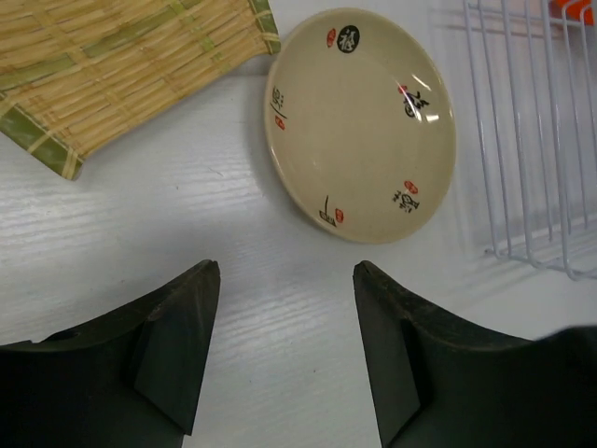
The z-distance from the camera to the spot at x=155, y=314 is 91mm.
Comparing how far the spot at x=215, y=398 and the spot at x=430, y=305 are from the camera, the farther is the spot at x=215, y=398.
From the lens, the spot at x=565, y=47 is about 367mm away.
